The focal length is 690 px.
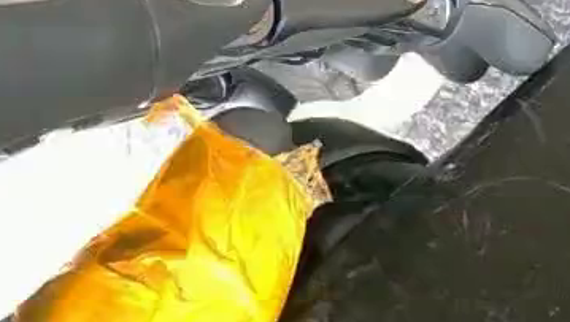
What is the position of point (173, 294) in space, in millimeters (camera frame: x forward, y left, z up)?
(76, 12, -15)

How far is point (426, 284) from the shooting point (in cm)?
7.6

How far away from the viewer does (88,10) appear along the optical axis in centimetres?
7.4

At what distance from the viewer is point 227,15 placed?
3.36 inches

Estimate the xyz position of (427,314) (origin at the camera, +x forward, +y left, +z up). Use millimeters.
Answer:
(73, -16, -17)

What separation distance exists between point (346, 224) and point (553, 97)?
0.035 metres

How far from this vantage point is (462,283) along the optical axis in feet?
0.245

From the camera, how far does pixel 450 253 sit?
0.256 ft

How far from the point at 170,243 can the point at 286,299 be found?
0.048ft

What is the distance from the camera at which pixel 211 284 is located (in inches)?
3.01

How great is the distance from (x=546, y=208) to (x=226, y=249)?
3.8 cm

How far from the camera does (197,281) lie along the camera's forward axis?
7.6 cm

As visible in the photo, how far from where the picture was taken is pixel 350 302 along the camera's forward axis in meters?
0.077

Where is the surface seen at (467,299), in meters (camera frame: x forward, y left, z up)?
(0.073, -0.020, -0.015)

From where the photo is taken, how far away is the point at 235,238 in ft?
0.260
